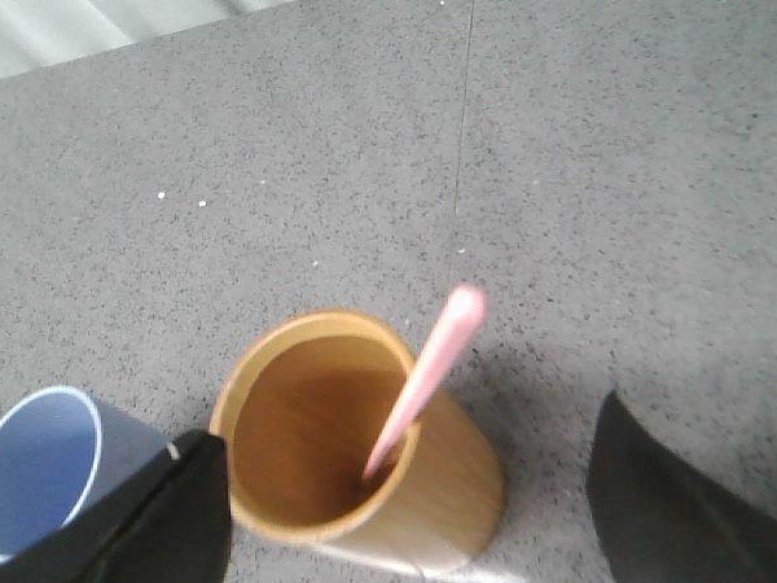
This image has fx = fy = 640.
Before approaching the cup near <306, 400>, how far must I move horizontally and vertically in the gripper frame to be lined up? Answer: Left by 0.040 m, down by 0.066 m
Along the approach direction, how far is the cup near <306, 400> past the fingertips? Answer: Around 0.139 m
